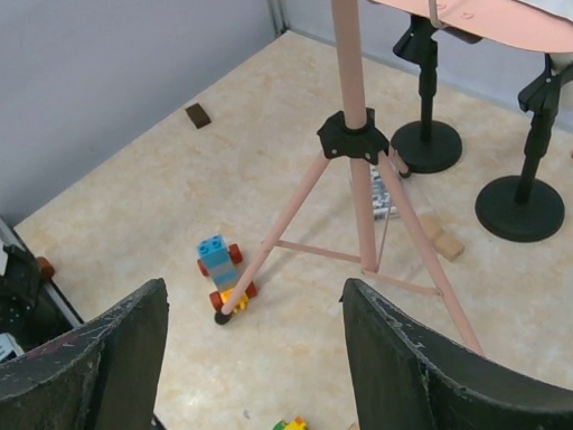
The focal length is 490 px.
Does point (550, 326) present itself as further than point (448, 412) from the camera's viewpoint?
Yes

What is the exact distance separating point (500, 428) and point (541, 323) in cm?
59.4

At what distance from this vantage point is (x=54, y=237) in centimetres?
80.0

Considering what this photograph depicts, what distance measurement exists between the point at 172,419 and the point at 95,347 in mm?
540

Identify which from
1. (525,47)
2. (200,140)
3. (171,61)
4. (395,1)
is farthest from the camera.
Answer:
(171,61)

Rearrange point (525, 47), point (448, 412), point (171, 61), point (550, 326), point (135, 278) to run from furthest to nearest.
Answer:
point (171, 61), point (135, 278), point (550, 326), point (525, 47), point (448, 412)

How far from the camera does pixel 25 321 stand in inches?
24.01

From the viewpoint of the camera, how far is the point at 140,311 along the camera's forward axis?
11.1 centimetres

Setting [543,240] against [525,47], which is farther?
[543,240]

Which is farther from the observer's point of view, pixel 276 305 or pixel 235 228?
pixel 235 228

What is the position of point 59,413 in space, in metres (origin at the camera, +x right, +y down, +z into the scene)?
(-0.033, 0.029, 0.067)

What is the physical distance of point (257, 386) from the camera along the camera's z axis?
57.9 centimetres

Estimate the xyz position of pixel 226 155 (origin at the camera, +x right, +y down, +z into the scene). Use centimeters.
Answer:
(-10.7, -10.6, 85.6)

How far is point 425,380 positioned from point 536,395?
0.02 metres

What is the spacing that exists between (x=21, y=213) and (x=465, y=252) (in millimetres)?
782

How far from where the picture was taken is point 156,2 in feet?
2.94

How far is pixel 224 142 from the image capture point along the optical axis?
878 mm

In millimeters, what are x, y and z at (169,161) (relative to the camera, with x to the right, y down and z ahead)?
(-213, -96, 872)

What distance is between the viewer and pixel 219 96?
972 millimetres

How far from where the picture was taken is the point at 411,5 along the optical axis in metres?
0.20

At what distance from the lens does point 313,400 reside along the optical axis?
0.56m

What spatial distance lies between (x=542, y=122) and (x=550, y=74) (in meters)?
0.06

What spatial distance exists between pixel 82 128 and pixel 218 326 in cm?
50.8
